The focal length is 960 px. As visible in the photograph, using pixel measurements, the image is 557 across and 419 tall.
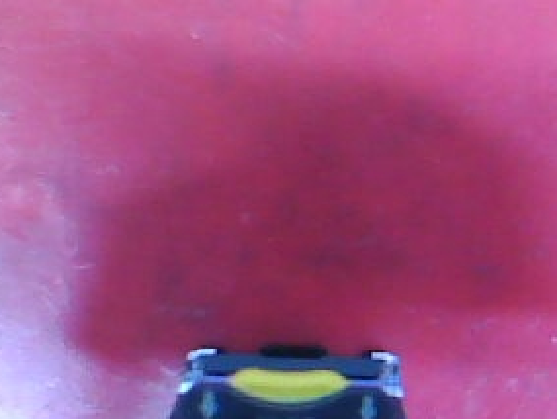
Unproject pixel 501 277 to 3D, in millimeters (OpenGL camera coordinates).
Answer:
(36, -11, -154)

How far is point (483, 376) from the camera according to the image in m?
0.156

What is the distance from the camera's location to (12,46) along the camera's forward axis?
0.507 ft

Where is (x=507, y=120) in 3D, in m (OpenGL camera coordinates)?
(0.037, 0.014, -0.152)

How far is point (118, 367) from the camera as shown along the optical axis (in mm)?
158

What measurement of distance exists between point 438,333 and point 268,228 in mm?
32

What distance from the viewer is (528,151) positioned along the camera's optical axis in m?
0.153

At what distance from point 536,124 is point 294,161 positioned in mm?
39

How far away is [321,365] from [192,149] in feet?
0.132

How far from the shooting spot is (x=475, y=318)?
0.155 meters

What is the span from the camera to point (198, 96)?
0.505 feet

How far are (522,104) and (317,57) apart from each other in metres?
0.034

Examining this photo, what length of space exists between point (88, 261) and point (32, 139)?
0.070 feet

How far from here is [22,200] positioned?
0.513 feet

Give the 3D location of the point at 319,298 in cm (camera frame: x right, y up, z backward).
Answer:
(0.7, -1.4, -15.6)

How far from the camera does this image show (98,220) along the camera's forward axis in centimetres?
15.6

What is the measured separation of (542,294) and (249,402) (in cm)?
5.4

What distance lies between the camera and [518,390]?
155 millimetres
